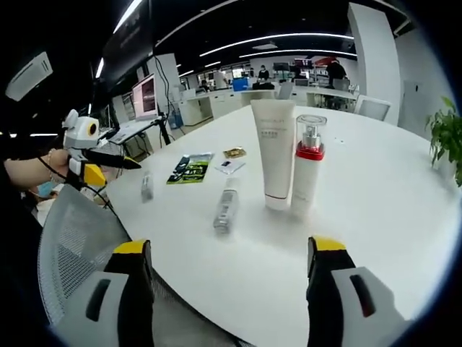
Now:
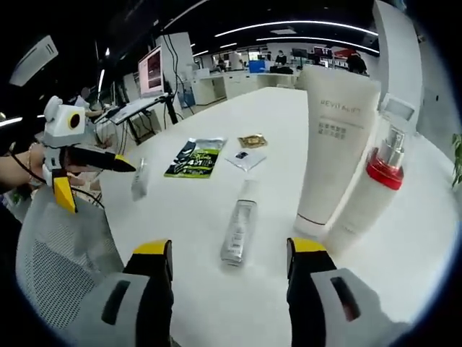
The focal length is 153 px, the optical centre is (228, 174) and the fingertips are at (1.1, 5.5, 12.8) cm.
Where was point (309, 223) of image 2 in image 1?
[273, 199]
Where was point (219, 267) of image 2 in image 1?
[212, 237]
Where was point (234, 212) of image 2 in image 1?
[221, 198]
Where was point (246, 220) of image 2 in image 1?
[229, 201]
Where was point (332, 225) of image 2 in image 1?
[291, 198]
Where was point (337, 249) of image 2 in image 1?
[300, 216]
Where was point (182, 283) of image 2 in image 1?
[186, 253]
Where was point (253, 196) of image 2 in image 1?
[234, 187]
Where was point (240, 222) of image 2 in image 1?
[224, 203]
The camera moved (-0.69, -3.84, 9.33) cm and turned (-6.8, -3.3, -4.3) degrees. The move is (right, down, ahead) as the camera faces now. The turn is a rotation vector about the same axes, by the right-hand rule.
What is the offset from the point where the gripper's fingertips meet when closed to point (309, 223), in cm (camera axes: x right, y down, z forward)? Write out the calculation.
In image 1: (273, 199)
Lens distortion: too large to triangulate
Estimated depth ≈ 15.8 cm
Right of the camera ≈ 9.6 cm
Down from the camera ≈ 5.9 cm
Offset = (right, down, depth) - fingertips = (9.6, 5.9, 15.8) - (1.1, 5.5, 12.8) = (8.5, 0.4, 3.0) cm
If I closed now, would that point be between the fingertips? no
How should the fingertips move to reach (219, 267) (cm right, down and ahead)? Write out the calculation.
In image 1: (212, 237)
Lens distortion: too large to triangulate
Estimated depth ≈ 16.2 cm
Right of the camera ≈ -1.2 cm
Down from the camera ≈ 11.5 cm
Offset = (right, down, depth) - fingertips = (-1.2, 11.5, 16.2) - (1.1, 5.5, 12.8) = (-2.3, 6.0, 3.4) cm
If I closed now, would that point be between the fingertips? no
